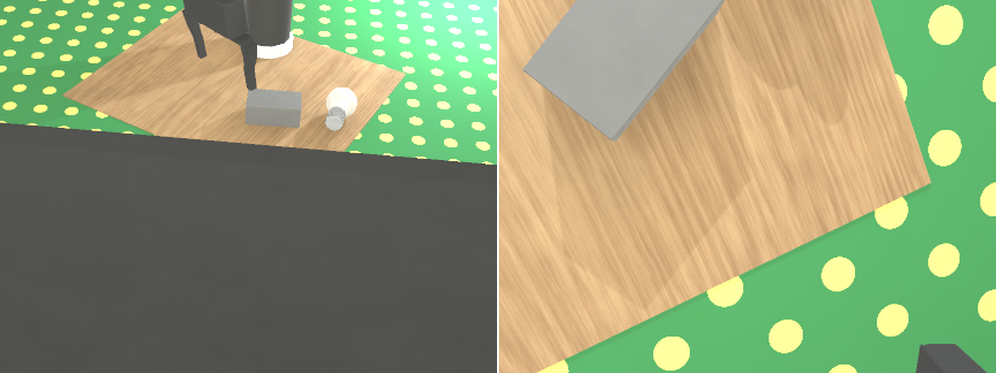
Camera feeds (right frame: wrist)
1. Range to the block at (x=628, y=30)? No need to be exact.
Seen from the camera, the block at (x=628, y=30) lies at a depth of 175 mm.
2. If I'm looking through this camera, how far away is the point at (x=936, y=168)? No need to be exact.
The camera sees the point at (x=936, y=168) at a depth of 256 mm.
3. am i right that the point at (x=590, y=53) is further from camera than the point at (x=878, y=170)
Reply YES or NO.
NO
4. Which one's nearer, the point at (x=744, y=57) or the point at (x=606, y=34)?
Out of the point at (x=744, y=57) and the point at (x=606, y=34), closest to the camera is the point at (x=606, y=34).
5. Guess how far the point at (x=628, y=157) is from the lens. No need to be exact.
The depth of the point at (x=628, y=157) is 212 mm.
